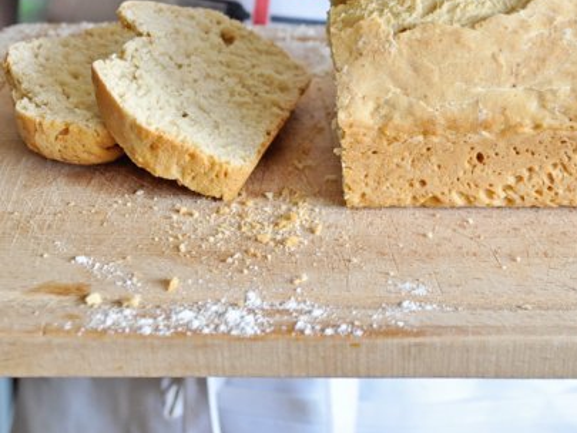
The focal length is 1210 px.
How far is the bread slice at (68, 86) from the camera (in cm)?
54.5
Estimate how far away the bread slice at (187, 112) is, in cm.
53.6
